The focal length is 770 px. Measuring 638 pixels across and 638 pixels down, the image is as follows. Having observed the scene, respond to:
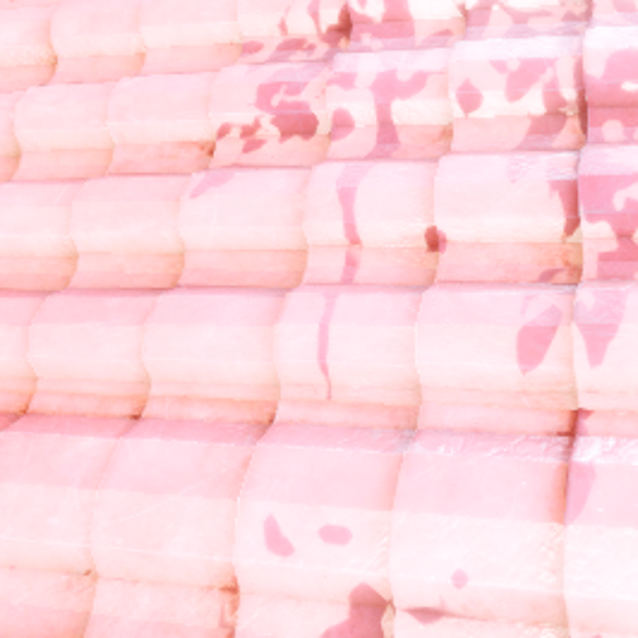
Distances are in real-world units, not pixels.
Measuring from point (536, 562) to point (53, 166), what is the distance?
6.64ft

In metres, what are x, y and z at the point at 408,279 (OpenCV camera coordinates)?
(0.25, -0.11, 2.02)

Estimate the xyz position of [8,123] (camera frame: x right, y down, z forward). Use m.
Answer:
(-1.03, -0.68, 2.83)

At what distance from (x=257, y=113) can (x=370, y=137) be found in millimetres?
375

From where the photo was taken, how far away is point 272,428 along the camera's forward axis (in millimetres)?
2001

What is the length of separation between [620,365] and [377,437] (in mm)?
600

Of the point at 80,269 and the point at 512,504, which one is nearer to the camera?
the point at 512,504

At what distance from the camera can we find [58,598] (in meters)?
2.16

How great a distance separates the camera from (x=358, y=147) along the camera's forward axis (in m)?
2.22

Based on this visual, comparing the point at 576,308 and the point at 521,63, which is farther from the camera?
the point at 521,63

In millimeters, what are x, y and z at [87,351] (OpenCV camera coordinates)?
(-608, 74, 2308)

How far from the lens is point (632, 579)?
1.48m

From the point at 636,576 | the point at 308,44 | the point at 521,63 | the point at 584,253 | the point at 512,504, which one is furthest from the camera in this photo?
the point at 308,44

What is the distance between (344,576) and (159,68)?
1793 mm

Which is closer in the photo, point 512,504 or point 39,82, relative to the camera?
point 512,504

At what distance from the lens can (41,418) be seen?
234cm

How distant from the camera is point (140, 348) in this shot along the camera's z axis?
7.36ft

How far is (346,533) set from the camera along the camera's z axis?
179cm

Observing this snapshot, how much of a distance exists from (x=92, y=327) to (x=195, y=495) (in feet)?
2.00

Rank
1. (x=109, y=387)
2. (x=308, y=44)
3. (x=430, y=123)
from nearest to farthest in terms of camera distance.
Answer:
(x=430, y=123), (x=109, y=387), (x=308, y=44)

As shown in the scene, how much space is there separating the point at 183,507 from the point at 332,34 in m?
1.48

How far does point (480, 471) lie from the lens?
1695mm

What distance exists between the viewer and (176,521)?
6.53ft
